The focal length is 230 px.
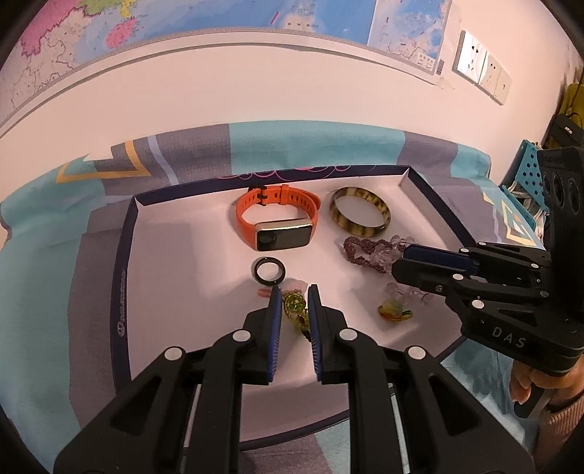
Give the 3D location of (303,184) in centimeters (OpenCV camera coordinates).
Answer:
(0.9, -4.8, 20.8)

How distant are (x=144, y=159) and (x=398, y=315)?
0.929 ft

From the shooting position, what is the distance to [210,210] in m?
0.187

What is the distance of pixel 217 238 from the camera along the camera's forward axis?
0.171 metres

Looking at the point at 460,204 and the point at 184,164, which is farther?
the point at 460,204

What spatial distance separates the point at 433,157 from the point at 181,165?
401 millimetres

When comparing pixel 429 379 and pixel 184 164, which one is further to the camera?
pixel 184 164

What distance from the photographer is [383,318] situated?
14.5 cm

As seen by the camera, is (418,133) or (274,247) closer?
(274,247)

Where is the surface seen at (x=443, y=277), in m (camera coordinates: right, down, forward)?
(0.095, 0.026, 0.117)

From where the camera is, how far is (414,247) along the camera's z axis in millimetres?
152

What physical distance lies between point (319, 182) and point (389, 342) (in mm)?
156

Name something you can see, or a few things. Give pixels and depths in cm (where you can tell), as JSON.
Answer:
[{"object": "mottled bangle", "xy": [360, 213]}, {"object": "orange smartwatch", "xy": [277, 226], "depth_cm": 15.6}, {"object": "black ring", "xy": [268, 270]}, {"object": "green beaded ring", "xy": [294, 305]}]

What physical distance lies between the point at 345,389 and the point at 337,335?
0.223 ft

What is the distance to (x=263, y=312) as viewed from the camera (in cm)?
9.8

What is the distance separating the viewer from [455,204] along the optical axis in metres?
0.258

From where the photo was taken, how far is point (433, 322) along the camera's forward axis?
145 millimetres

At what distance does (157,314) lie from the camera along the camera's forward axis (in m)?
0.123
